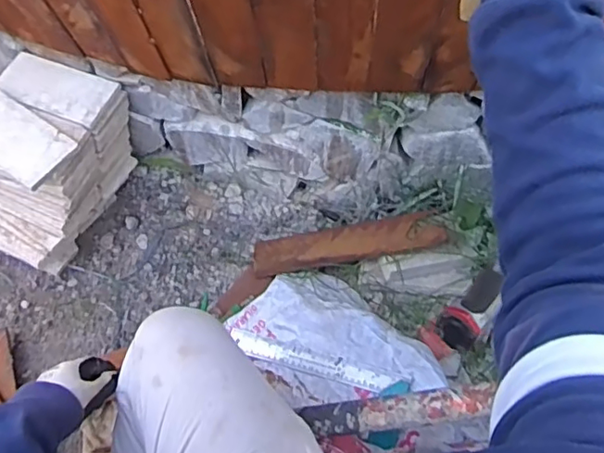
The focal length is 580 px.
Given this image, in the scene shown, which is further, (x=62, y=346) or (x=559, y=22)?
(x=62, y=346)

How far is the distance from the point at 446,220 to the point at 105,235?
2.158ft

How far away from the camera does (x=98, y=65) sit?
39.64 inches

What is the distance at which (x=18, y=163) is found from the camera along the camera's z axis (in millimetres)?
906

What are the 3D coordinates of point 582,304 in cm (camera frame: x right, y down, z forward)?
(16.9, 4.7, 34.8)

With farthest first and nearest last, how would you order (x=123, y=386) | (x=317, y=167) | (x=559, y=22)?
(x=317, y=167) > (x=123, y=386) > (x=559, y=22)

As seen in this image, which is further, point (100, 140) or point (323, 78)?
point (100, 140)

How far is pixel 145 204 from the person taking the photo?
1.150 m

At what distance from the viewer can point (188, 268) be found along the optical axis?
43.63 inches

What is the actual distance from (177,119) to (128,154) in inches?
5.35

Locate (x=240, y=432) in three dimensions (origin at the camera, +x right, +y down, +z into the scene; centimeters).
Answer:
(-6.5, 21.6, 60.5)

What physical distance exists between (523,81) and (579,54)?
37 mm

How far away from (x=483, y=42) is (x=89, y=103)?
74.2cm

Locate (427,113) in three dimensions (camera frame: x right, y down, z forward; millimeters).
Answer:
(206, -186, 948)

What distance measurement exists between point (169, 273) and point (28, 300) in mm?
266

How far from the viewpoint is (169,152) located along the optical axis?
3.722 ft

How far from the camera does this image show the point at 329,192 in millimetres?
1146

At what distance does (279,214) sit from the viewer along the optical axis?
1.155m

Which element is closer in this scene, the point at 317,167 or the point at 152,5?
the point at 152,5

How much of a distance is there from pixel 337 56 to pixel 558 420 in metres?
0.617

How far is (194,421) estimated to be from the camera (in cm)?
60.8

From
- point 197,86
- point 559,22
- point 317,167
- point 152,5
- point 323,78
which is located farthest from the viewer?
point 317,167

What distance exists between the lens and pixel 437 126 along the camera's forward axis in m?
0.969
